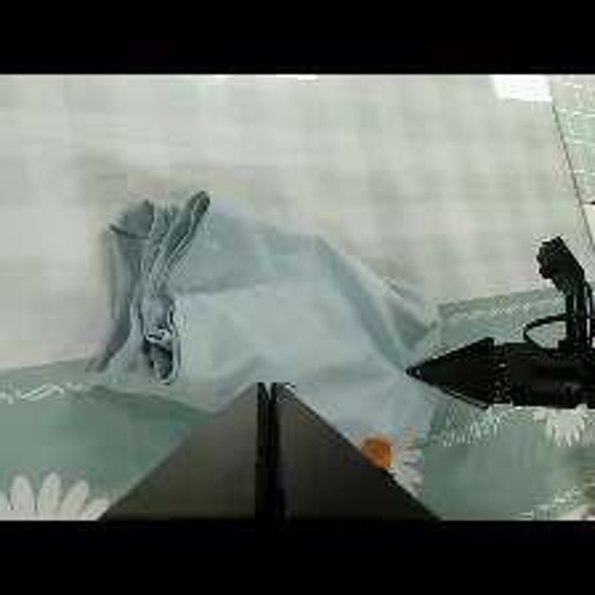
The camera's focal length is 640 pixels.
Report the depth value at pixel (529, 474). Reply in plain English. Close to 0.715 meters.
Report the depth value at pixel (405, 160). Reply in plain English. Close to 0.717 meters.
Report the depth value at pixel (126, 115). Reply in plain English. Close to 0.526 meters.
Report the depth value at pixel (142, 426). Reply in plain English. Close to 0.471 meters.
Report the depth value at pixel (235, 205). Reply in plain English. Close to 0.569 meters.
Report the depth value at pixel (513, 296). Reply in plain English. Close to 0.778 meters.
Judging from the image, how far is pixel (126, 115) from pixel (142, 426)? Reply in plain English. I get 0.253 meters.
Could you work out the distance between pixel (529, 474) and pixel (405, 160)? Reply in plain English. It comes to 0.379 meters.
